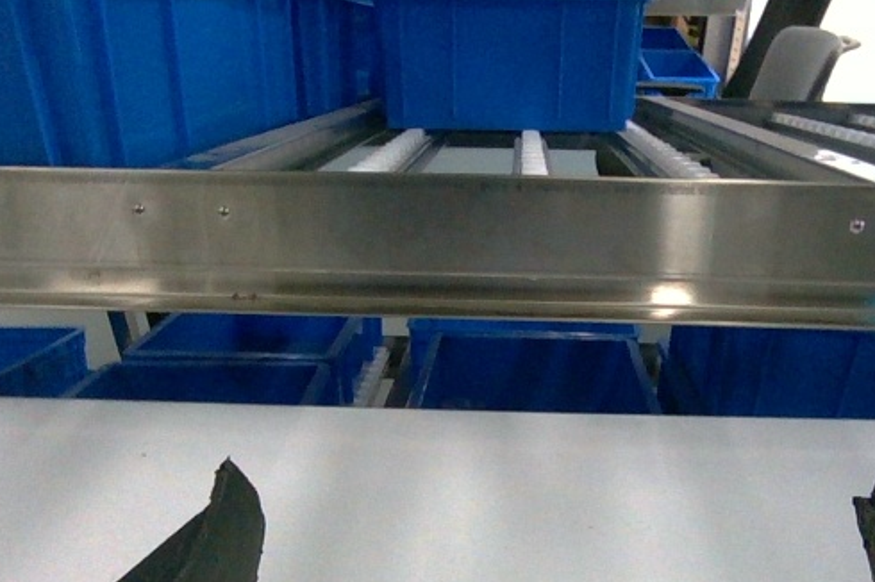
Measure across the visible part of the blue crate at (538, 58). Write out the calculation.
True span ≈ 31.2 cm
Edge pixels: (385, 56), (637, 60)
Apparent span = √((637 − 385)² + (60 − 56)²) = 252 px
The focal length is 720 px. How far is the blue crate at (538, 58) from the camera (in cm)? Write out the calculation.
Depth = focal length × true span ÷ apparent span = 720 × 31.2 ÷ 252 = 89.1 cm
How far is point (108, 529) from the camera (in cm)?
44.5
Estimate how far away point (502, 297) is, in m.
0.500
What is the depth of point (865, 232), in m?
0.479
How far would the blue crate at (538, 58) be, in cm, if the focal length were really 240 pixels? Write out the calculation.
Depth = focal length × true span ÷ apparent span = 240 × 31.2 ÷ 252 = 29.7 cm
